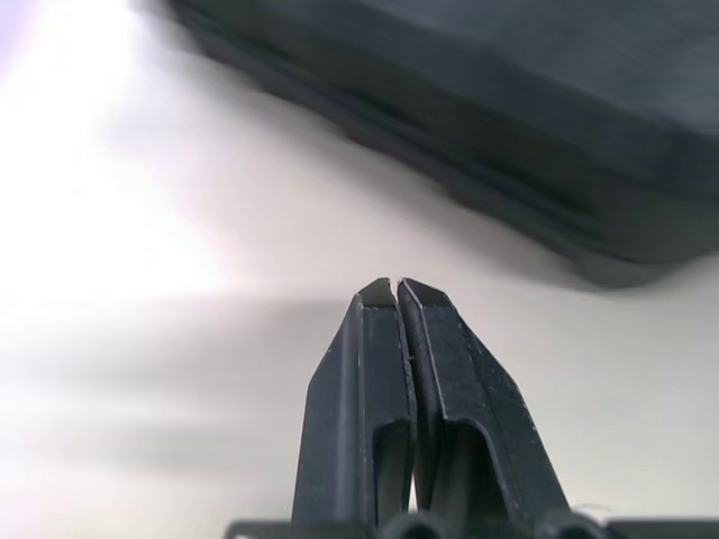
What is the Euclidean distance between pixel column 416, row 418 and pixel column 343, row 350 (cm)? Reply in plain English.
About 1.6 centimeters, straight-line.
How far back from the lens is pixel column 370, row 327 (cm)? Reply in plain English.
Pixel column 370, row 327 sits about 7.1 centimeters away.
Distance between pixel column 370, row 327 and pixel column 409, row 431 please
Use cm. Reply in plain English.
Roughly 1.8 centimeters in a straight line.
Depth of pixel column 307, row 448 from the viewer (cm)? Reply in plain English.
Approximately 5.9 centimeters.
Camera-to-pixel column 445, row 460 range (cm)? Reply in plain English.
Looks like 6.3 centimeters.
